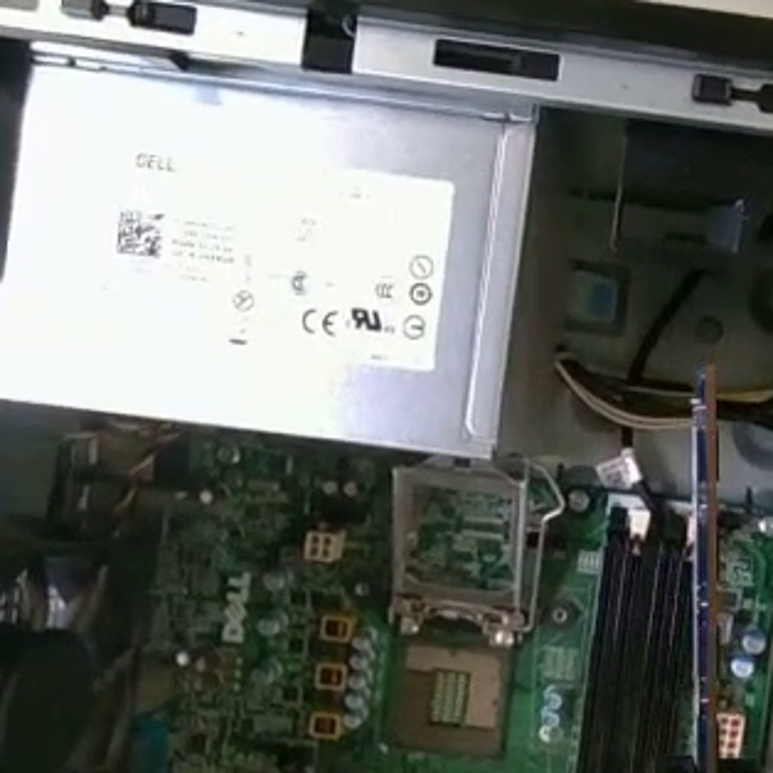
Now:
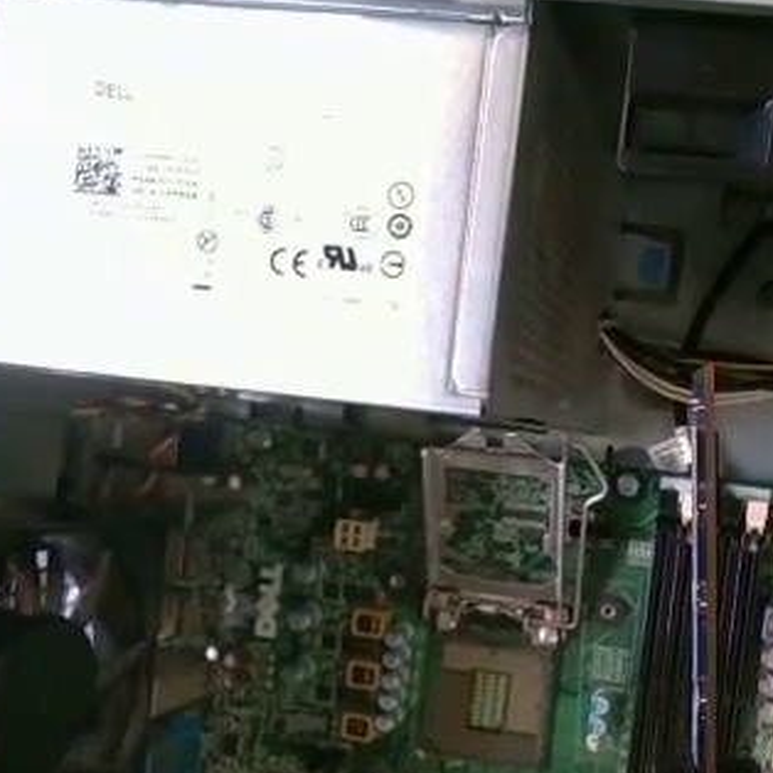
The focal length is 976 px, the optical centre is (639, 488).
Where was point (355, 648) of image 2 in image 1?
[323, 651]
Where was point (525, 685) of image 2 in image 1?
[483, 683]
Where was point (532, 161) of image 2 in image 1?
[531, 236]
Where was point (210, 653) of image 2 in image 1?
[181, 658]
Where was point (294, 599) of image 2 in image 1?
[262, 606]
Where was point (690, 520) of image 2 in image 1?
[638, 534]
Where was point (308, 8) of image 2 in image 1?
[337, 98]
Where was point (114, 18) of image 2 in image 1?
[153, 97]
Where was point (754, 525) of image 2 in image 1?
[693, 538]
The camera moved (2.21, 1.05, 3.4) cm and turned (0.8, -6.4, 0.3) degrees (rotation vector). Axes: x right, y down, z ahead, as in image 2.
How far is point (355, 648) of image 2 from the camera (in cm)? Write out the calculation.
In image 1: (323, 651)
Lens distortion: small
Without the rotation = (323, 651) rotated by (-0.8, 6.4, -0.3) degrees = (440, 661)
Shift in x = 440 - 355 = 85 px
Pixels from centre = 440 - 639 = -199 px
Depth = (focal length * move right - pixels from centre * move ahead) / shift = (976 * 2.21 - (-199) * 3.4) / 85 = (2156.96 - (-676.6)) / 85 = 2833.56 / 85 = 33.3 cm
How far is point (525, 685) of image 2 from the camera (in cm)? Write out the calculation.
In image 1: (483, 683)
Lens distortion: small
Without the rotation = (483, 683) rotated by (-0.8, 6.4, -0.3) degrees = (594, 695)
Shift in x = 594 - 525 = 69 px
Pixels from centre = 594 - 639 = -45 px
Depth = (focal length * move right - pixels from centre * move ahead) / shift = (976 * 2.21 - (-45) * 3.4) / 69 = (2156.96 - (-153)) / 69 = 2309.96 / 69 = 33.5 cm
